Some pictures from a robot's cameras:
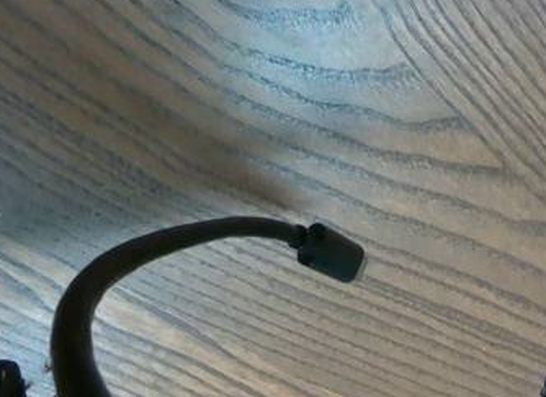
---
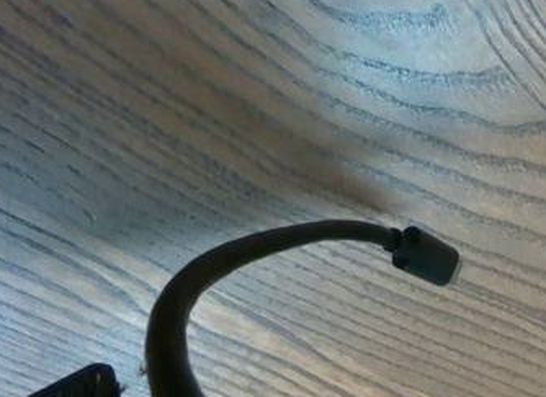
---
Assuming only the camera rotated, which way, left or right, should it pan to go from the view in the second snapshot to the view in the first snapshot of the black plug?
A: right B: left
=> A
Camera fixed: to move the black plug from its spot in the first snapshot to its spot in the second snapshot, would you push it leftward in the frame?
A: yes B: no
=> B
